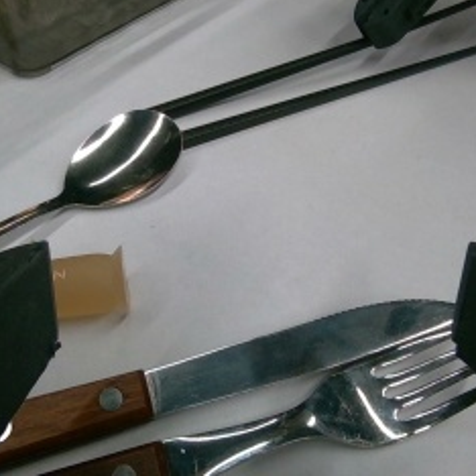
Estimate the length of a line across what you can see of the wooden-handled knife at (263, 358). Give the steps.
Actual size ≈ 13.2 cm
Edge pixels: (8, 436), (444, 303)
Size in the image = √((444 − 8)² + (436 − 303)²) = 456 px
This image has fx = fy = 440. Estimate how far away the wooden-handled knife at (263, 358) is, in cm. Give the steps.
Depth = focal length × actual size / size in the image = 440 × 13.2 / 456 = 12.7 cm
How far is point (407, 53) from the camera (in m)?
0.257
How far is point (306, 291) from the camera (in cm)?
14.9
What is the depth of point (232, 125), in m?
0.197
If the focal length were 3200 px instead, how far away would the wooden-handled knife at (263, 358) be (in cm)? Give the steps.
Depth = focal length × actual size / size in the image = 3200 × 13.2 / 456 = 92.6 cm
